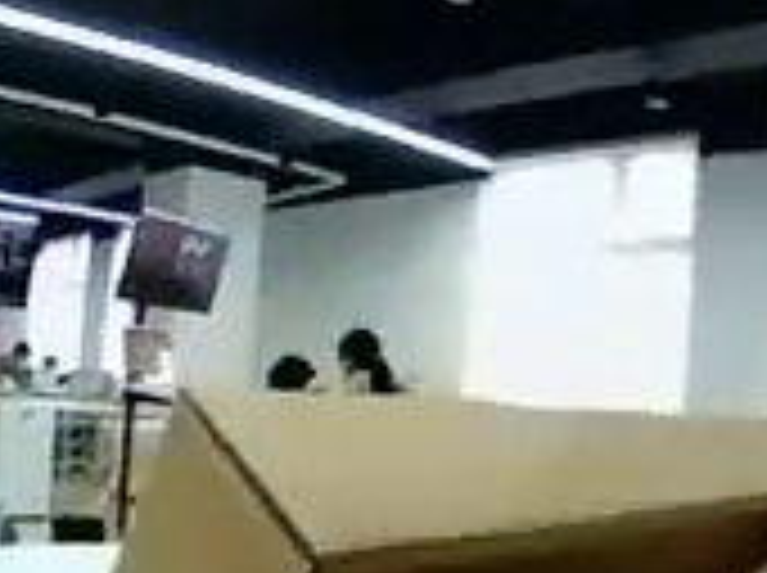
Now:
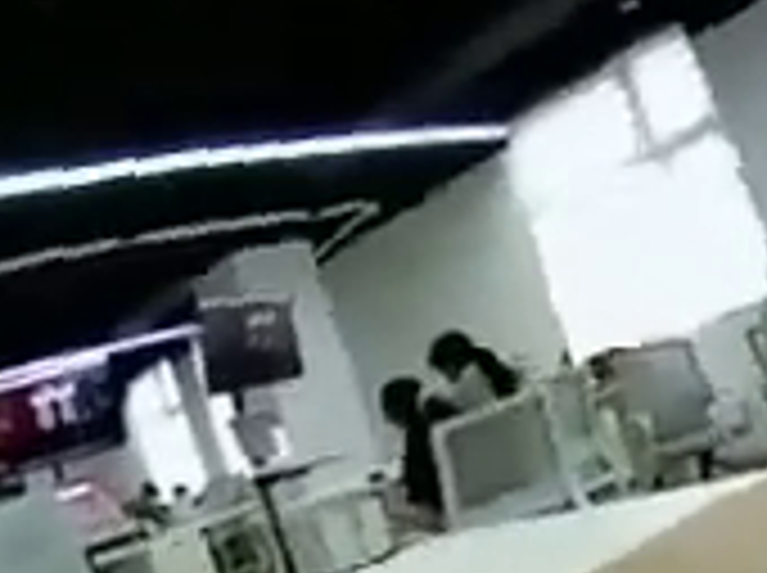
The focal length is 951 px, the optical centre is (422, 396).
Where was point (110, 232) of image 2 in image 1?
[90, 100]
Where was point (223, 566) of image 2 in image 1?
[61, 449]
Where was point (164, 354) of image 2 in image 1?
[90, 230]
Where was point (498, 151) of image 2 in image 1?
[478, 180]
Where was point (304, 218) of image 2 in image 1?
[271, 163]
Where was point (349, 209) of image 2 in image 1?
[316, 174]
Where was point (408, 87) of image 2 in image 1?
[422, 90]
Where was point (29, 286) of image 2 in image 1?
out of view
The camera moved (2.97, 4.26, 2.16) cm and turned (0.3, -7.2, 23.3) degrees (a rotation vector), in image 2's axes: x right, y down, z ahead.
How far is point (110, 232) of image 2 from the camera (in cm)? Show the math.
Match in image 1: (90, 100)
Lens distortion: too large to triangulate
Depth ≈ 522.3 cm
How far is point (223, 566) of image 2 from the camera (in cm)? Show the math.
Match in image 1: (61, 449)
Lens distortion: too large to triangulate
Depth ≈ 594.6 cm
